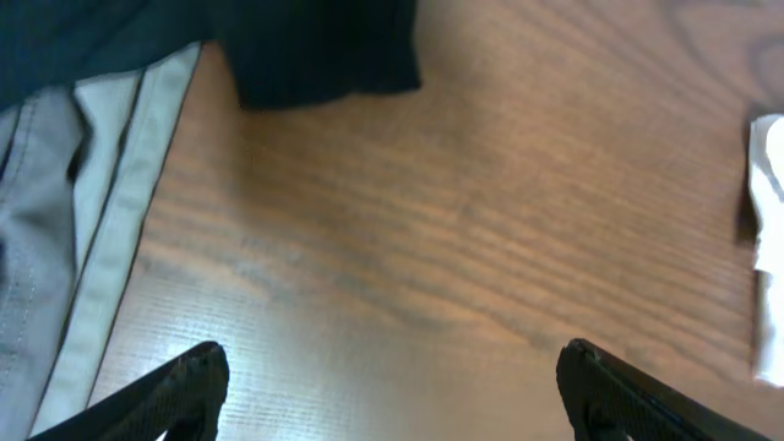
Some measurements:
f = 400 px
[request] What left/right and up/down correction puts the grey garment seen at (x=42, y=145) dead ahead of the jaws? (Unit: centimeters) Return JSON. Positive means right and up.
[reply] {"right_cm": -13.4, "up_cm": 3.2}
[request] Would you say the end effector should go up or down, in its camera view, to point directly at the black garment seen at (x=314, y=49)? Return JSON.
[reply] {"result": "up"}
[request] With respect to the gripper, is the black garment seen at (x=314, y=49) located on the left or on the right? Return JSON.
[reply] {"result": "left"}
